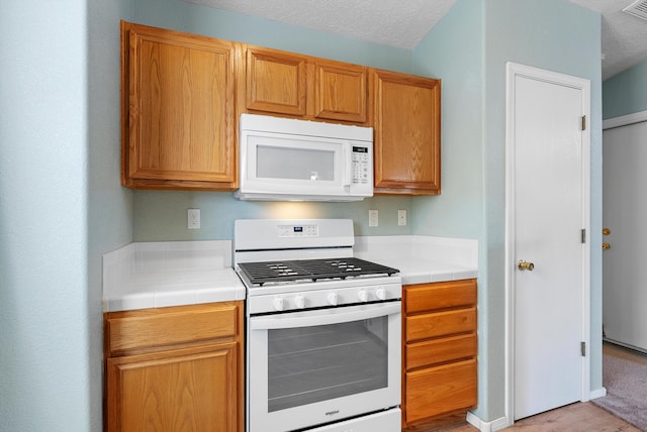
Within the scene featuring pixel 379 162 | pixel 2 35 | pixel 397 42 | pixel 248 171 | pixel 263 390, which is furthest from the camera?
pixel 397 42

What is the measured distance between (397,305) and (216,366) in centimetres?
93

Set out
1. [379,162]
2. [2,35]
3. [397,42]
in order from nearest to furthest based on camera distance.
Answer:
1. [2,35]
2. [379,162]
3. [397,42]

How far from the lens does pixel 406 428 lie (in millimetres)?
1826

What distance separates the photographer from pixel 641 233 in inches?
118

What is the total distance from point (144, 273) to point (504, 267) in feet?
6.95

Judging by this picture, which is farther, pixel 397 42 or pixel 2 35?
pixel 397 42

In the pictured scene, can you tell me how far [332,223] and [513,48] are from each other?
1.57 metres

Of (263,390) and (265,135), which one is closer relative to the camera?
(263,390)

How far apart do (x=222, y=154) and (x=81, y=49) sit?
76 centimetres

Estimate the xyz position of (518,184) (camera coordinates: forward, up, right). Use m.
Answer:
(2.04, 0.20, 1.20)

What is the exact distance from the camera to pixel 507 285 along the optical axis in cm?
200

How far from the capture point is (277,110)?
6.19 feet

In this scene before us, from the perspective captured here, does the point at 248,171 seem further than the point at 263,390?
Yes

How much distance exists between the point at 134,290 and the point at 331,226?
1236 mm

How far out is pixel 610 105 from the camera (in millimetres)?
3238

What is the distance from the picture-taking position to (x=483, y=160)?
1.96 metres

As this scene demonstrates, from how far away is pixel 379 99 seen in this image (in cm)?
213

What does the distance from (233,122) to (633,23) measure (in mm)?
2992

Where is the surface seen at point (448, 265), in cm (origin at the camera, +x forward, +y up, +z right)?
(211, -32, 80)

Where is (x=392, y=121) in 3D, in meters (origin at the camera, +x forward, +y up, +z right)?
(2.16, 0.62, 0.45)

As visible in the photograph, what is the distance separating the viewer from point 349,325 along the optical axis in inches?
65.5

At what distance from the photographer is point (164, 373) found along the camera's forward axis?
1.37 m
